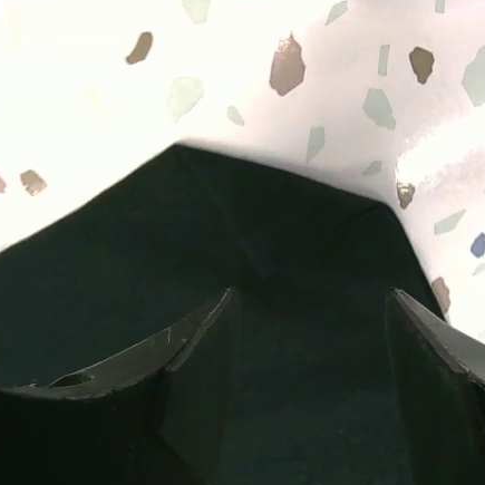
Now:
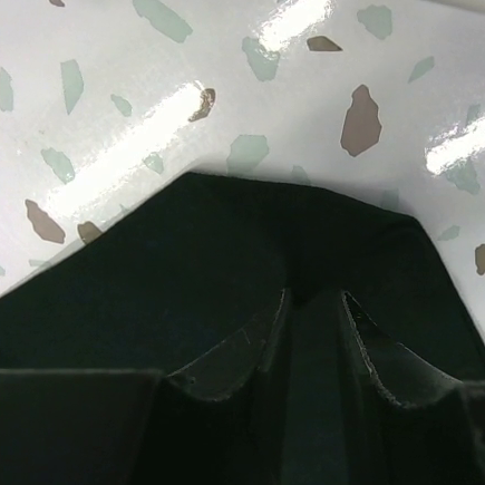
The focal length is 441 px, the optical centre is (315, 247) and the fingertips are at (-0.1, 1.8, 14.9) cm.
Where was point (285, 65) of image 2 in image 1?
[216, 8]
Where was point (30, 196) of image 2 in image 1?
out of view
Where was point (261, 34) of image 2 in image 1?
out of view
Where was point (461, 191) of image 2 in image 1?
[379, 127]
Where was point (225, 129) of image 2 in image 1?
[163, 72]
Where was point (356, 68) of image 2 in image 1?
[279, 12]
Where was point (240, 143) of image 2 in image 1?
[177, 85]
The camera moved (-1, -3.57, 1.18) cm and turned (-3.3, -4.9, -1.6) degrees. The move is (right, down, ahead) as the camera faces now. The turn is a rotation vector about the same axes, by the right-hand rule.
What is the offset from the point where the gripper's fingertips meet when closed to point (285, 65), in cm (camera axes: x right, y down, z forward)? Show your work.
In image 1: (216, 8)
Lens distortion: small
Corrected for the turn = (216, 8) rotated by (3.3, 4.9, 1.6) degrees = (259, -24)
Parallax in y = -24 - 65 = -89 px
Pixels from centre = -24 - 247 = -271 px
Depth = (focal length * move down - pixels from centre * move ahead) / parallax = (441 * (-3.57) - (-271) * 1.18) / (-89) = (-1574.37 - (-319.78)) / (-89) = -1254.59 / (-89) = 14.1 cm
Right of the camera = (x - centre x) * depth / focal length = (285 - 315) * 14.1 / 441 = -1.0 cm
Down from the camera = (y - centre y) * depth / focal length = (65 - 247) * 14.1 / 441 = -5.8 cm
From the fingertips = (right, down, depth) - fingertips = (-1.0, -5.8, 14.1) - (-0.1, 1.8, 14.9) = (-0.9, -7.6, -0.8) cm
Would closing now pinch that exact spot? no
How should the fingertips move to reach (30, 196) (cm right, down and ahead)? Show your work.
In image 1: out of view, so can't triangulate
Depth by eye ~ 17.2 cm
Right of the camera ~ -11.3 cm
Down from the camera ~ -2.0 cm
From the fingertips = (right, down, depth) - fingertips = (-11.3, -2.0, 17.2) - (-0.1, 1.8, 14.9) = (-11.2, -3.8, 2.3) cm
Would closing now pinch that exact spot? no
